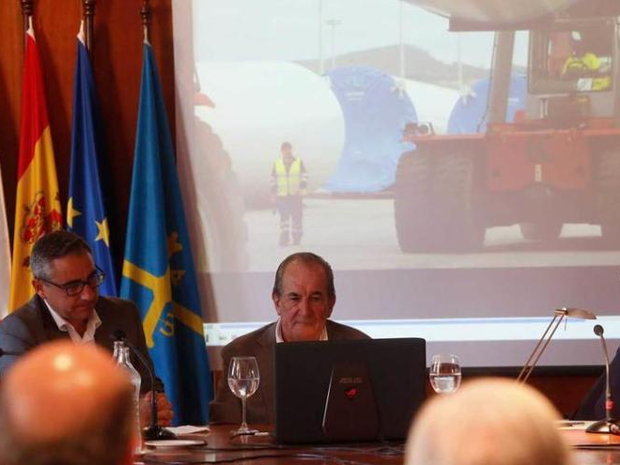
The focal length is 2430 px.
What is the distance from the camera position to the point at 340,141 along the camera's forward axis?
1189 cm

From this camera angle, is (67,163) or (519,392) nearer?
(519,392)

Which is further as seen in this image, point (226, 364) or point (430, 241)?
point (430, 241)

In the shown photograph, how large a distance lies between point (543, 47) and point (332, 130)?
44.0 inches

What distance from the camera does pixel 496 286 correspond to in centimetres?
1165

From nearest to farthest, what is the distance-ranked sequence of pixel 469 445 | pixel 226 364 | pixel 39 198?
pixel 469 445
pixel 226 364
pixel 39 198

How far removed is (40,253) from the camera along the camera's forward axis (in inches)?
347

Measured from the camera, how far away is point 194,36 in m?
11.9

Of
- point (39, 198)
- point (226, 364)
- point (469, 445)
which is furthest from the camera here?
point (39, 198)

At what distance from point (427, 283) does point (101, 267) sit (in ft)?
5.16

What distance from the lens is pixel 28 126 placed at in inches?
460

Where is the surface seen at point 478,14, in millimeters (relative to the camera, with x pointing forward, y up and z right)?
(11705, 1052, 814)

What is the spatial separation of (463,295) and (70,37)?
2.35 meters

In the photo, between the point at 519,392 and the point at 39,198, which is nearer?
the point at 519,392

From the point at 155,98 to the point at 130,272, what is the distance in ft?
2.80

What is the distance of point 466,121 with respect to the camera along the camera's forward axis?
11.7 meters

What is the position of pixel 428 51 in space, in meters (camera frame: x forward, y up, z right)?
(11.74, 0.88, 0.58)

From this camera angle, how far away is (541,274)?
1161cm

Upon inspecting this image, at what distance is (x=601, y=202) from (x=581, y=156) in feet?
0.79

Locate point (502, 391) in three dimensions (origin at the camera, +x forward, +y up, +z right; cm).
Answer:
(212, -14, 17)

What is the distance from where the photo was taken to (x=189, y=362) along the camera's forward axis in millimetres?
11786

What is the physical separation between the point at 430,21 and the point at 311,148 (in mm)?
857

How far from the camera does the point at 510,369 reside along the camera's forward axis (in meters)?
11.5
